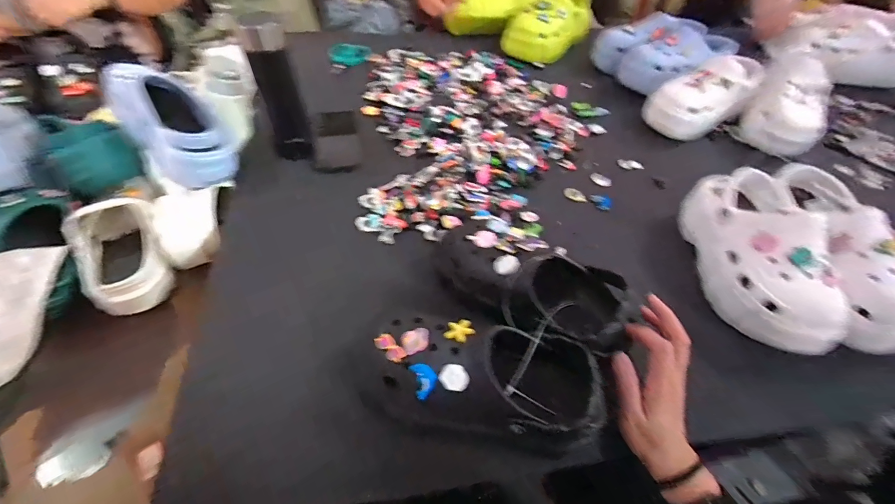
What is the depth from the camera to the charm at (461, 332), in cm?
37.1
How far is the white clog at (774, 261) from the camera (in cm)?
50.0
